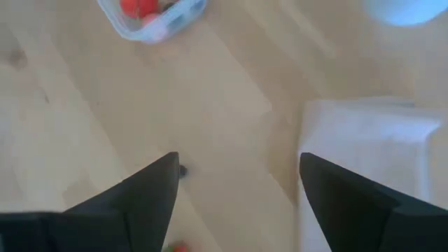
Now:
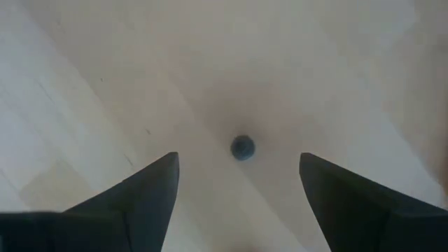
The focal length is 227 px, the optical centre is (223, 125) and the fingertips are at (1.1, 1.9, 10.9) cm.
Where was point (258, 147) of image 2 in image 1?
[191, 172]
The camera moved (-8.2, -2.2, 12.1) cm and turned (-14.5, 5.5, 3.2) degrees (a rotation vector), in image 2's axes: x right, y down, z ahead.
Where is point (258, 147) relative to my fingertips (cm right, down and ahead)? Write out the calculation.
Same point in image 1: (191, 172)
Lens distortion: small
Corrected for the turn = (191, 172) rotated by (14.5, -5.5, -3.2) degrees = (170, 116)
Shift in x = 170 - 258 = -88 px
Pixels from centre = 170 - 223 = -53 px
Depth = (focal length · move right - pixels from centre · move ahead) / shift = (227 · (-8.2) - (-53) · 12.1) / (-88) = (-1861.4 - (-641.3)) / (-88) = -1220.1 / (-88) = 13.9 cm
Right of the camera = (x - centre x) · depth / focal length = (258 - 223) · 13.9 / 227 = 2.1 cm
Down from the camera = (y - centre y) · depth / focal length = (147 - 125) · 13.9 / 227 = 1.3 cm
From the fingertips = (right, down, depth) - fingertips = (2.1, 1.3, 13.9) - (1.1, 1.9, 10.9) = (1.0, -0.6, 3.0) cm
Between the fingers? no
